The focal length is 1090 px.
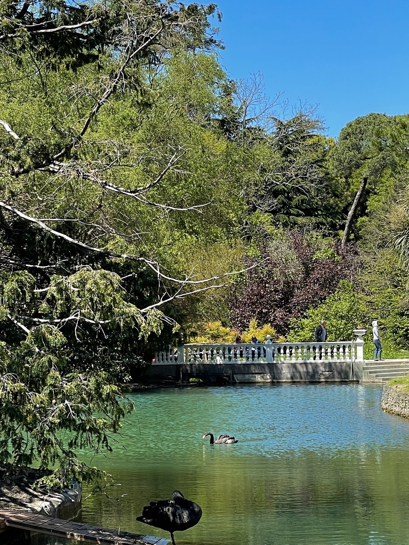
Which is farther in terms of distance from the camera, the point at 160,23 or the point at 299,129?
the point at 299,129

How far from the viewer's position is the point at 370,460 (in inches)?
786

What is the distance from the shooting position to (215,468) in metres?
19.2

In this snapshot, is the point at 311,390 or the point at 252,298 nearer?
the point at 311,390

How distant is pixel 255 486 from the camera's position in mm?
17157

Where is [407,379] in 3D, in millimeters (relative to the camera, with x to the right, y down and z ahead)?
(5904, 3130, 31998)

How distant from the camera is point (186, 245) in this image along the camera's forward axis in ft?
126

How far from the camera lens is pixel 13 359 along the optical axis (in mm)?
11342

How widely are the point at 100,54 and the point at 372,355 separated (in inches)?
1202

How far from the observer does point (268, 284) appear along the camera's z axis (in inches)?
1932

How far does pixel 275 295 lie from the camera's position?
49.1 metres

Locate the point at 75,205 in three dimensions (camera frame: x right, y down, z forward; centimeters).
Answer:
(-178, -91, 1484)

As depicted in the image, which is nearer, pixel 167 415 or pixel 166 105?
pixel 167 415

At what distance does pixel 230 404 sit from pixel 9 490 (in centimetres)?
1869

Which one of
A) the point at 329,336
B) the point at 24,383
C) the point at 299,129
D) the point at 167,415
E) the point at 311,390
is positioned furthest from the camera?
the point at 299,129

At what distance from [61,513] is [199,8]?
6694 millimetres

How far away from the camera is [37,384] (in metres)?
11.7

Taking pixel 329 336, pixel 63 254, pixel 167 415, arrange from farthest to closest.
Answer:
pixel 329 336 → pixel 167 415 → pixel 63 254

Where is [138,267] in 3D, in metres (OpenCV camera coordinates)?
(-0.85, -0.06, 13.83)

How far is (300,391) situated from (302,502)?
2148cm

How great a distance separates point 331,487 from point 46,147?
23.2 ft

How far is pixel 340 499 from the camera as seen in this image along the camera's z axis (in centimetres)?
1587

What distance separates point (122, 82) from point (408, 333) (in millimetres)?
30219
